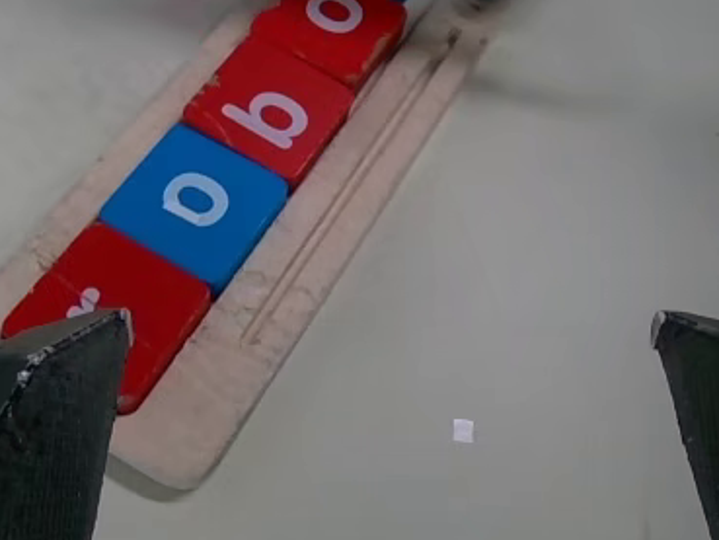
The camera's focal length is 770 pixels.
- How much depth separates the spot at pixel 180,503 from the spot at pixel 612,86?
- Approximately 0.07 m.
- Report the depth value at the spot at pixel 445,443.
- Approximately 0.16 m.
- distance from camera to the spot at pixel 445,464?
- Approximately 0.15 m.
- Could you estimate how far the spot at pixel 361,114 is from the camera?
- Approximately 0.19 m.
